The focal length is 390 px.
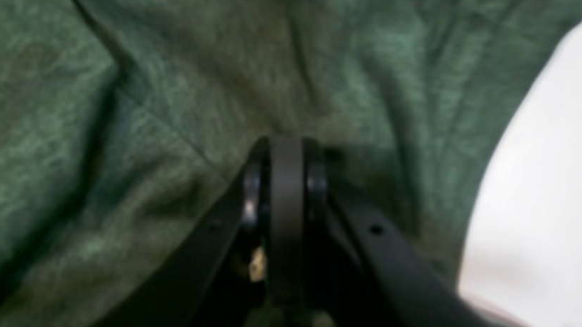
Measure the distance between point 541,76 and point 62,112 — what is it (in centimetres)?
15.3

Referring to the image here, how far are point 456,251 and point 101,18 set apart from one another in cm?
14.0

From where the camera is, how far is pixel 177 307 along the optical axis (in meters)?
0.061

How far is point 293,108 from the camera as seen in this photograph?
0.415 ft

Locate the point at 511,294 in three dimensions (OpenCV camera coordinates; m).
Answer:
(0.084, 0.050, 0.144)

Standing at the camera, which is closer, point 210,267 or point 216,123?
point 210,267

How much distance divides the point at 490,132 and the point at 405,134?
3.2 cm

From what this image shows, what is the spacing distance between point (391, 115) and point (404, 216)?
3.4 cm

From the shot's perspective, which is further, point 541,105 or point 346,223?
point 541,105

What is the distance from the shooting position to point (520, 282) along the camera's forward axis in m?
0.143

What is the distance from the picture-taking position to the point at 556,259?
0.470 ft

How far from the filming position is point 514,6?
13.2cm

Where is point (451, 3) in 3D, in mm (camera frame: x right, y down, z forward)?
(52, -51, 131)

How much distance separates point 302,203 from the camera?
0.094m

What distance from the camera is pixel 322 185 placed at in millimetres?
96

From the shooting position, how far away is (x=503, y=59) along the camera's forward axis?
134mm

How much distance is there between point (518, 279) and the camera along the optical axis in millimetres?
143

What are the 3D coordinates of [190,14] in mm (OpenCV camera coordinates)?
(-30, -44, 120)

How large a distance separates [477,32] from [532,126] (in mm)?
38

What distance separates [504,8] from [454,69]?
2.4 centimetres

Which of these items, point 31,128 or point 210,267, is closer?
point 210,267
